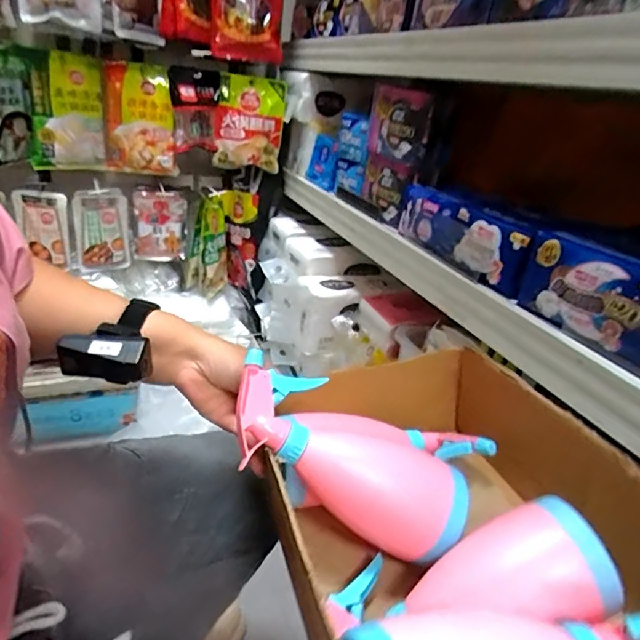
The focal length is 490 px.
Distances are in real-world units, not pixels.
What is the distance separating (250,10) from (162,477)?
3.137 ft

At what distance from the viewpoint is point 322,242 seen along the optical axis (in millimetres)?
1157

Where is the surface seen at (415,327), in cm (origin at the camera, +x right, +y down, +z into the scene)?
(17.3, 1.4, 88.5)

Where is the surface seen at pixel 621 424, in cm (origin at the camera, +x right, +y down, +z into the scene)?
(29.0, 10.0, 46.7)

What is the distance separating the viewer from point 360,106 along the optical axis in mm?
1145

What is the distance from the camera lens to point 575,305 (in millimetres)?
528

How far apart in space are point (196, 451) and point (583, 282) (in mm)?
458

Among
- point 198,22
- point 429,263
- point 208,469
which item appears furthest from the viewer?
point 198,22

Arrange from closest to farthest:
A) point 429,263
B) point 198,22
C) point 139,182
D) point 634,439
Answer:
point 634,439, point 429,263, point 198,22, point 139,182

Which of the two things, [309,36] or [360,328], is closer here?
[360,328]

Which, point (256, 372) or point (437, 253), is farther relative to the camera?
point (437, 253)

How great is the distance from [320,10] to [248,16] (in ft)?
0.513

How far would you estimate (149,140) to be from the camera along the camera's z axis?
110.2 cm

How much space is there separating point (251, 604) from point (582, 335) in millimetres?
686

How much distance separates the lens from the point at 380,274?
1.118m

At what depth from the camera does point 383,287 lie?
1.088 m

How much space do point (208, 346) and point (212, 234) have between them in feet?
2.569

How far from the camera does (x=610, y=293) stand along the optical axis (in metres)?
0.490

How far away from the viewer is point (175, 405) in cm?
104.2

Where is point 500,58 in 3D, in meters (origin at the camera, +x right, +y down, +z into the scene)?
(0.225, -0.326, 0.606)

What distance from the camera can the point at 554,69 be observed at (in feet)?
1.652

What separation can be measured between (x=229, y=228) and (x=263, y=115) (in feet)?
1.005

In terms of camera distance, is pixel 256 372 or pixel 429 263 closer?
pixel 256 372
